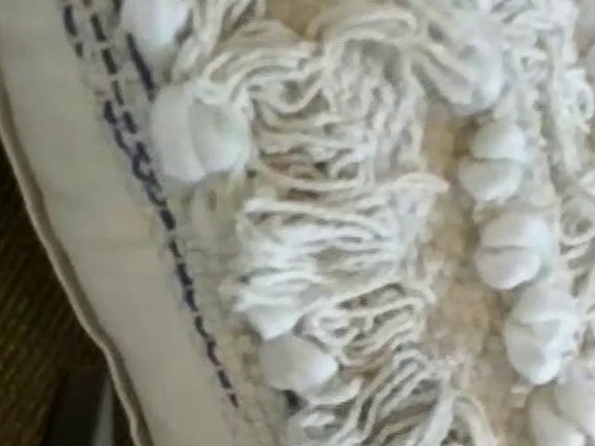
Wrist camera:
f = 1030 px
Operator: How far does the camera sit from the surface at x=393, y=317 in inches? Use a full sentence.
Robot: Seen from the camera, the surface at x=393, y=317 lies at a depth of 8.2 inches.
Operator: Work out how far the surface at x=76, y=380 is from the camera's viewpoint. Measure in inches. Use a full sentence.
Robot: Relative to the camera, the surface at x=76, y=380 sits at a depth of 5.7 inches.
Operator: What's the distance from my viewpoint to the surface at x=186, y=286 in inches? Use a full sentence.
Robot: Measured from the camera, the surface at x=186, y=286 is 8.1 inches away.
Operator: What's the distance to the surface at x=501, y=118 from the camera position in inches? Use a full sentence.
Robot: The z-distance from the camera to the surface at x=501, y=118 is 8.0 inches.
Operator: What's the z-distance of the surface at x=390, y=387 from the camera in inches? Use a full sentence.
Robot: Along the camera's viewing axis, the surface at x=390, y=387 is 8.1 inches out.
Operator: how far is the surface at x=501, y=118 from the surface at x=393, y=317 in real life
Measure in inches. Use a full sentence.
Robot: The real-world distance between the surface at x=393, y=317 and the surface at x=501, y=118 is approximately 1.7 inches.
Operator: Give an estimate of the distance between the surface at x=485, y=422 and the surface at x=390, y=387. Measure in inches. Use a full sentence.
Robot: The surface at x=485, y=422 and the surface at x=390, y=387 sit about 0.9 inches from each other.
Operator: From where this photo was taken, how far away is the surface at x=485, y=422 in inches? Use a full sentence.
Robot: The surface at x=485, y=422 sits 8.5 inches from the camera.
